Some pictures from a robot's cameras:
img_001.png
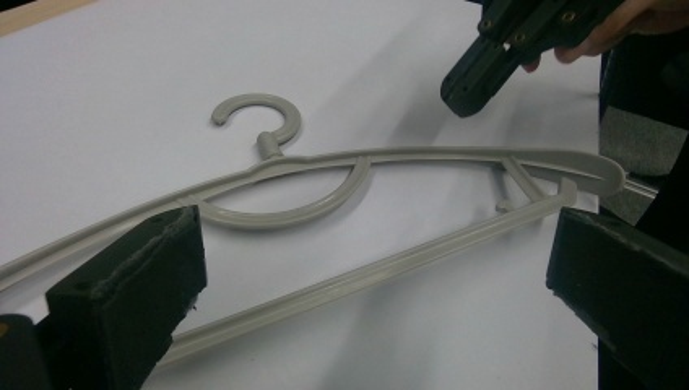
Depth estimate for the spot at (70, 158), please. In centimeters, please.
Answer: 23.5 cm
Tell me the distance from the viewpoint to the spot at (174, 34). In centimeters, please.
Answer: 34.6 cm
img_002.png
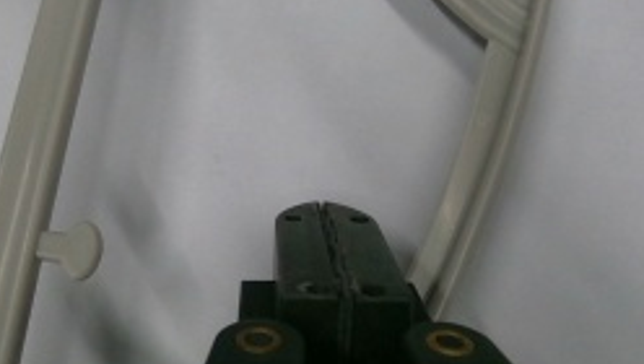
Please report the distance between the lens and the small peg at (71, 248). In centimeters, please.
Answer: 10.1 cm
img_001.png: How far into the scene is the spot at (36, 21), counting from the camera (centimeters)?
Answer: 38.5 cm
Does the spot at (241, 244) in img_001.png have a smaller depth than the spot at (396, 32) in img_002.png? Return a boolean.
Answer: false
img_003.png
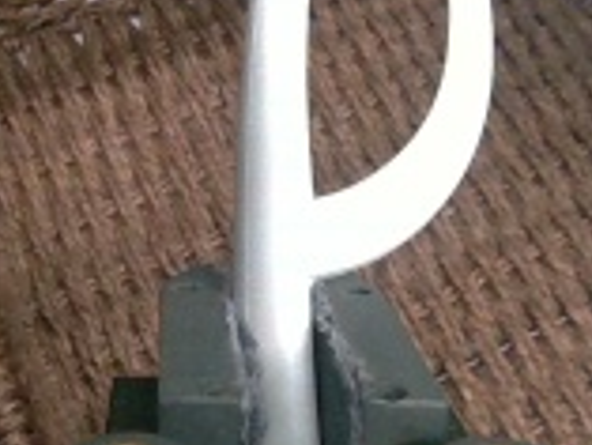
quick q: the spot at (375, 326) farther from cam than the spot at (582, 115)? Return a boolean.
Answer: false
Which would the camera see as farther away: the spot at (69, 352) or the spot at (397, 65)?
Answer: the spot at (397, 65)
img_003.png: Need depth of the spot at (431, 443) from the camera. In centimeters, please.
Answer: 7.8 cm
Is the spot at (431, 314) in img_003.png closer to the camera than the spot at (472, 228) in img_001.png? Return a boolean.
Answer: false
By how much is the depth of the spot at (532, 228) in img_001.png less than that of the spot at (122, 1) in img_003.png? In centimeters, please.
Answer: 9.3 cm
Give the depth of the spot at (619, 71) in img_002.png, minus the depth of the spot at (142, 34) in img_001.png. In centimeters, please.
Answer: -21.6 cm
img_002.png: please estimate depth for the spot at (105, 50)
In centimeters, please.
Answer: 13.1 cm
